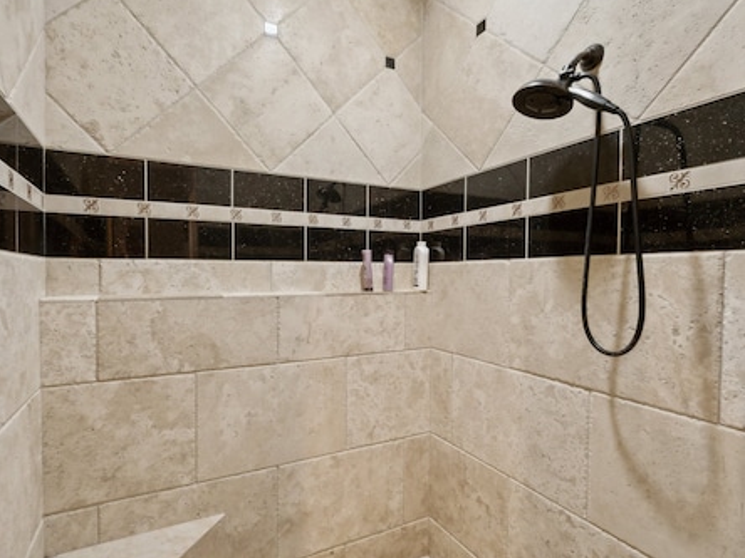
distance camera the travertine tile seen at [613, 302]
That's 40.3 inches.
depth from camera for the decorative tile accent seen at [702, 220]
34.8 inches, roughly.
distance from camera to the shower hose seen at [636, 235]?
Roughly 37.0 inches.
